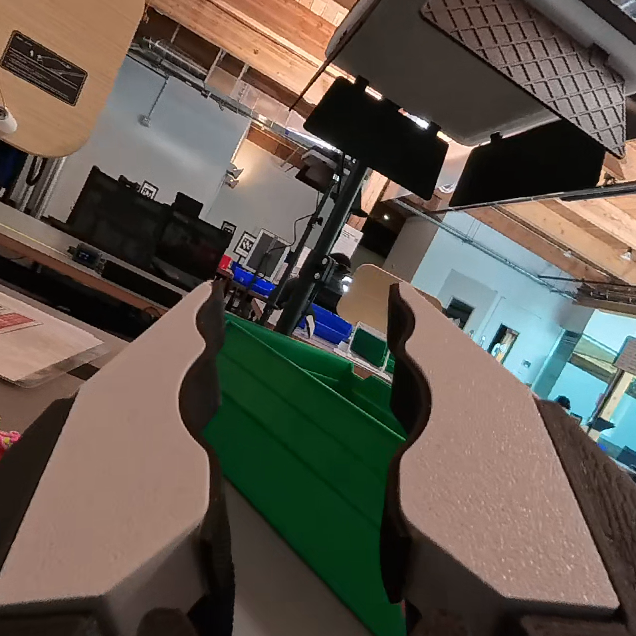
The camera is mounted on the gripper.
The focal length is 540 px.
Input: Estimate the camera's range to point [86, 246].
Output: 175.0 centimeters
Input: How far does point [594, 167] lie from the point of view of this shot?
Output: 43.8 centimeters
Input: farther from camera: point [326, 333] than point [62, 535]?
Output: yes
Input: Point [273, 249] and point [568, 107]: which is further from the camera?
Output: point [273, 249]
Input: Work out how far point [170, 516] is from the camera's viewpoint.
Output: 7.1 centimeters
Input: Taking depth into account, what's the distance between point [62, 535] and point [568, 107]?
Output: 40.2 centimeters
